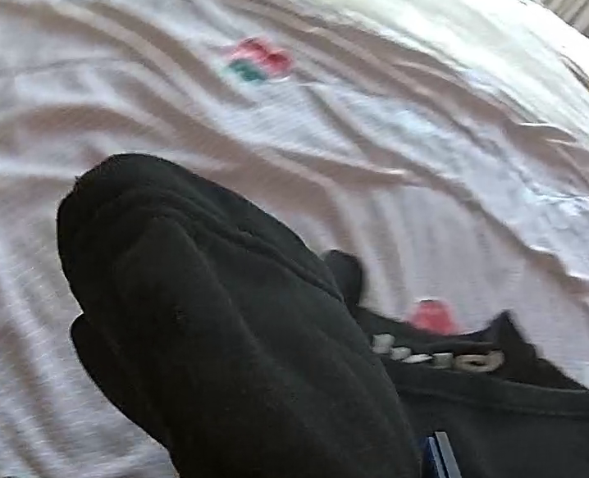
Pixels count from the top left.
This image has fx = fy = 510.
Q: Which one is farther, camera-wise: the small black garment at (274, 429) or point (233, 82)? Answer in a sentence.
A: Point (233, 82), it's more distant.
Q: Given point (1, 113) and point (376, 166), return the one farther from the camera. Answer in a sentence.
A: Point (376, 166) is farther.
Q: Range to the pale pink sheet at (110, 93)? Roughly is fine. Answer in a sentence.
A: The pale pink sheet at (110, 93) sits about 12 inches away.
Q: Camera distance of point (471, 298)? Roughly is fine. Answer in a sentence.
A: That's 13 inches.
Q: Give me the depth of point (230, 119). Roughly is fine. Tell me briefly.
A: Roughly 13 inches from the viewpoint.
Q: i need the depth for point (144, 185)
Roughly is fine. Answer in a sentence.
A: It's roughly 4 inches from the lens.
